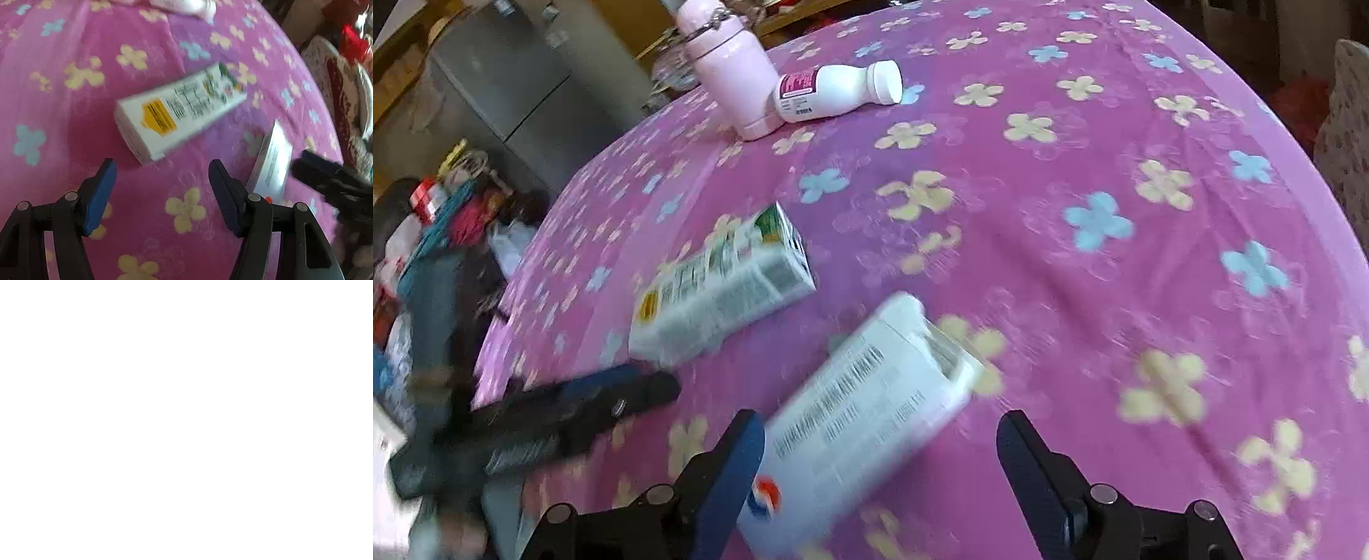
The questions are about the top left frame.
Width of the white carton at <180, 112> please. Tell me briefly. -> About 4.6 centimetres, judging by the image.
